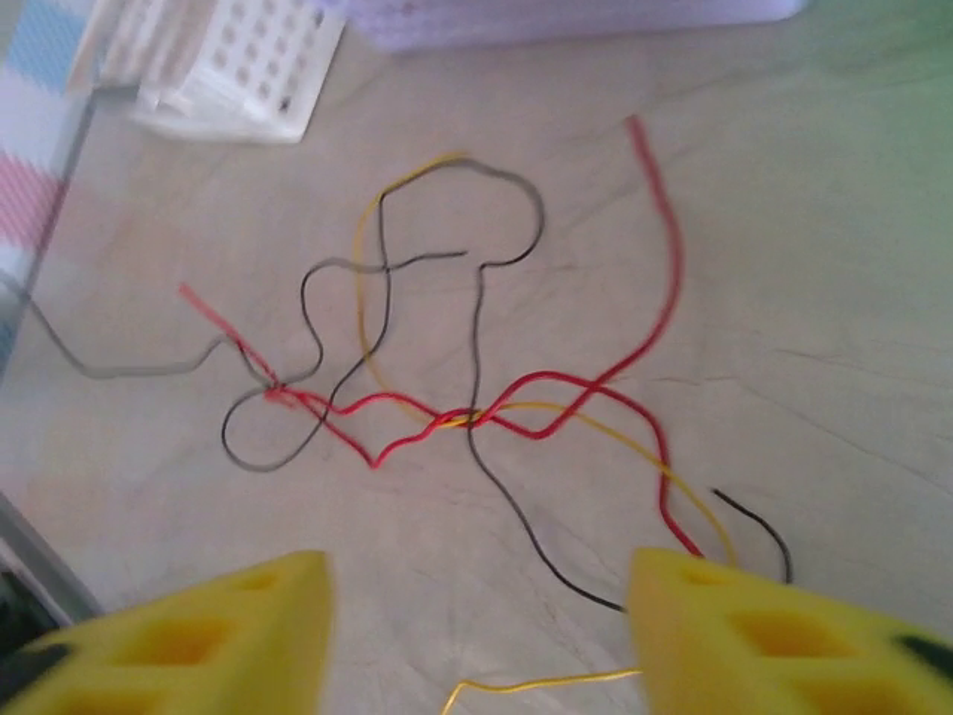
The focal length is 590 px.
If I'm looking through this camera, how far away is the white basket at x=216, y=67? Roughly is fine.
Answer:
13 inches
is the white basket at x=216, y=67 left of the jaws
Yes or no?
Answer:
yes
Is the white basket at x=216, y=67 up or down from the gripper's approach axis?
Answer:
up
